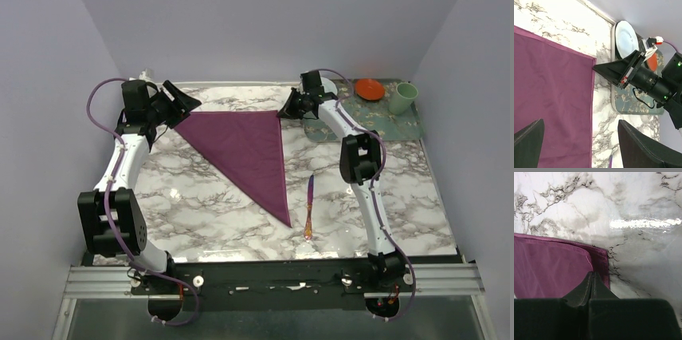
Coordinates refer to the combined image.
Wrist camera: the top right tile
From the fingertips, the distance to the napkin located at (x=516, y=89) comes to 23.2 centimeters.
